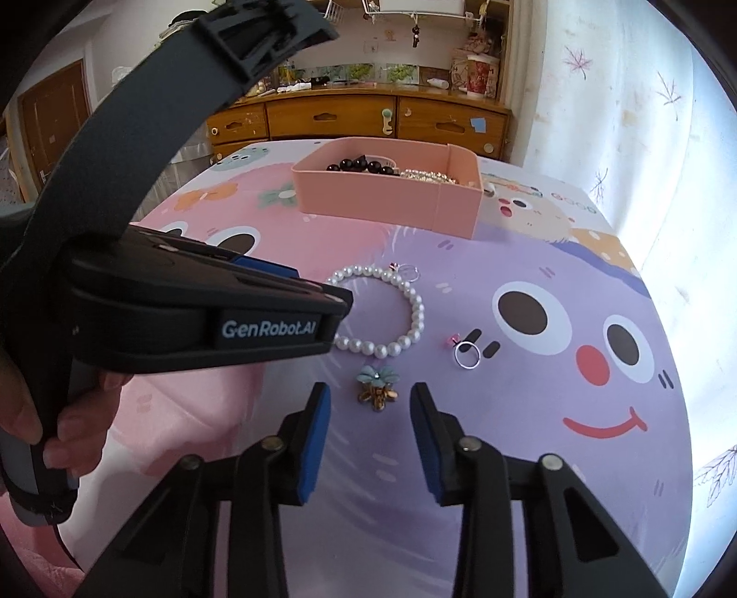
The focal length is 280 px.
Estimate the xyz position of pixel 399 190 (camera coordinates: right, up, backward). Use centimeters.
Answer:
(2.5, 10.6, -21.9)

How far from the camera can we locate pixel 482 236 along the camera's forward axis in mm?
238

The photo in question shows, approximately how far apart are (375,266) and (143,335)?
18.1cm

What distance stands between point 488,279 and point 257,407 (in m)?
0.181

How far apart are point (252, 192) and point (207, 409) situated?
275 millimetres

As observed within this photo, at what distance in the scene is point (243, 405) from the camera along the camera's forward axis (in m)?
0.139

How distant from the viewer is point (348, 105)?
0.725 m

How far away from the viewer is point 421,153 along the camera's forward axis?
29.6 cm

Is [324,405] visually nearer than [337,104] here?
Yes

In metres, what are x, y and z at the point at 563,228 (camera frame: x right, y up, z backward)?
(0.225, 0.104, -0.261)

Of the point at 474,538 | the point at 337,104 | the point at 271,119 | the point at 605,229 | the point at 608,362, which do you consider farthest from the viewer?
the point at 271,119

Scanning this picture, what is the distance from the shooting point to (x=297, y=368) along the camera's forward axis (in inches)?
6.08

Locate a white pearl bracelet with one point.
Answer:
(417, 312)

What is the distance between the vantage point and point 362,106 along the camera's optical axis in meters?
0.718

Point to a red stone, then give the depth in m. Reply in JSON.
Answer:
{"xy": [408, 272], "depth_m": 0.205}

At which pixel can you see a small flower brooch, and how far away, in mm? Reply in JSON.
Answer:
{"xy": [378, 388], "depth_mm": 139}

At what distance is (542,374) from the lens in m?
0.148

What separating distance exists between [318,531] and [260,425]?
6.2cm

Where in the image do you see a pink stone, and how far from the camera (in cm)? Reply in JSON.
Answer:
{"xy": [465, 353], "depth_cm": 16.0}

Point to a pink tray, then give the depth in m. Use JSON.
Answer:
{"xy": [391, 202], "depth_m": 0.230}

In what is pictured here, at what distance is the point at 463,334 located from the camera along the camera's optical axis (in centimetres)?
16.9

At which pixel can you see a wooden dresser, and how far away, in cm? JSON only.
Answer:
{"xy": [359, 117], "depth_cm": 75.2}

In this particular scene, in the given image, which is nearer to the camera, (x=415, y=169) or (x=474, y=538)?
(x=474, y=538)
